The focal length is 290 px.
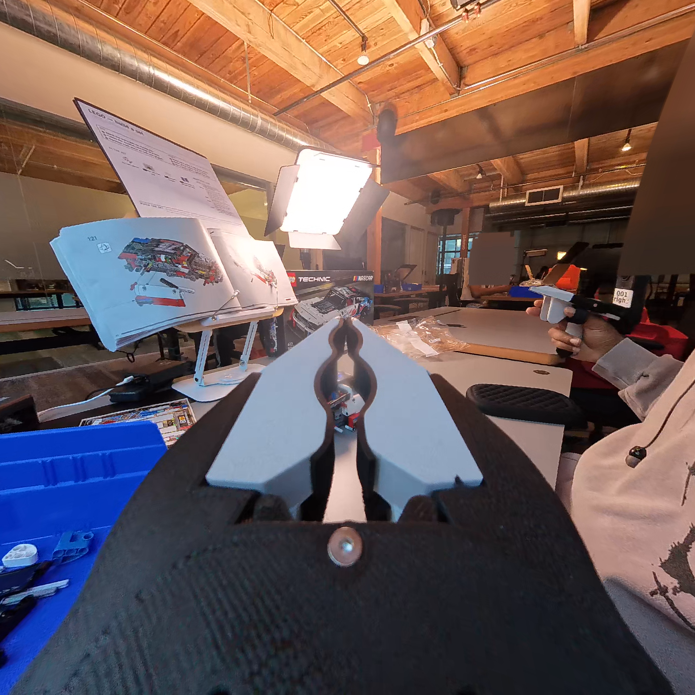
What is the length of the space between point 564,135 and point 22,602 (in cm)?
472.9

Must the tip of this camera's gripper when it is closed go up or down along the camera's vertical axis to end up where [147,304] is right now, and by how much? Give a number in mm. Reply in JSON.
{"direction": "up", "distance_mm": 56}

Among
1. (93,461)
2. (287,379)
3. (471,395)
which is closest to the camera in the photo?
(287,379)

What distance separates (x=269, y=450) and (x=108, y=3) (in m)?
4.786

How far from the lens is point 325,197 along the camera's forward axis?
850 millimetres

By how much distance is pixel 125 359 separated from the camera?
3.328 m

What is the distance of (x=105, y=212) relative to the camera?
131.72 inches

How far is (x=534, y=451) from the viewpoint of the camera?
16.22 inches

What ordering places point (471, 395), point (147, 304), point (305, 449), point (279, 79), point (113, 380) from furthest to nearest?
point (279, 79)
point (113, 380)
point (471, 395)
point (147, 304)
point (305, 449)

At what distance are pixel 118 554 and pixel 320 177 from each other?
0.877 m

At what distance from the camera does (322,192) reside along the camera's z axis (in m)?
0.826

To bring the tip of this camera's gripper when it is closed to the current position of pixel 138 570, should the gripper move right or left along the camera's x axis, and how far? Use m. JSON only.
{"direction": "left", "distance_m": 0.036}

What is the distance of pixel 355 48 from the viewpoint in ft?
10.696

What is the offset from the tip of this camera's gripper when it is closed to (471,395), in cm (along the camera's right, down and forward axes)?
(24.0, 10.6, 41.0)

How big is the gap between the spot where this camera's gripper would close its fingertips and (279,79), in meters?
5.069

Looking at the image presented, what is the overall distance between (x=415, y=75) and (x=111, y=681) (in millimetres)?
5087

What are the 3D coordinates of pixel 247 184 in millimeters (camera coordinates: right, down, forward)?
(-1495, -2441, 4355)

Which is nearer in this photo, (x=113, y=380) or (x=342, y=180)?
(x=342, y=180)

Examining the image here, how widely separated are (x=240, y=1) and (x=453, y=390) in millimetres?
4141

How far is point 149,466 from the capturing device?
28.8 cm

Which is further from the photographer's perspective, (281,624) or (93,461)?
(93,461)

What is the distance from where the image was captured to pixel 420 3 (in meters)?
2.662

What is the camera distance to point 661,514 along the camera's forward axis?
0.712 feet

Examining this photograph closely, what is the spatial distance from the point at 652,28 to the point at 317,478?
4704 mm

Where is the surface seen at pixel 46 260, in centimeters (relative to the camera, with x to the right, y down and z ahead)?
(-308.5, -89.0, 299.2)

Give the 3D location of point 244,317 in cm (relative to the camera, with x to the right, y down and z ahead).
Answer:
(-22.6, -6.5, 63.9)
